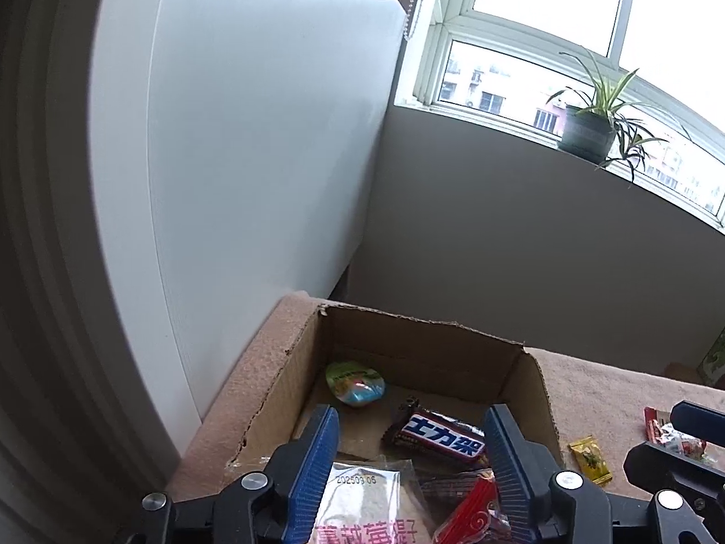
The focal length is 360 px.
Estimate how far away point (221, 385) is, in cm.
26.0
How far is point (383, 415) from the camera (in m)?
0.26
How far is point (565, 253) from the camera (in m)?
0.76
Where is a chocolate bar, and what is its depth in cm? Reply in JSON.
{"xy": [441, 437], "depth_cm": 22.8}
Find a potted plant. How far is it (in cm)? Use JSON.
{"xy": [589, 135], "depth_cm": 66.4}
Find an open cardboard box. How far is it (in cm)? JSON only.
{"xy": [418, 329], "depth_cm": 26.7}
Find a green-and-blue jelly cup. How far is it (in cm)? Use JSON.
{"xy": [354, 385], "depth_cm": 25.3}
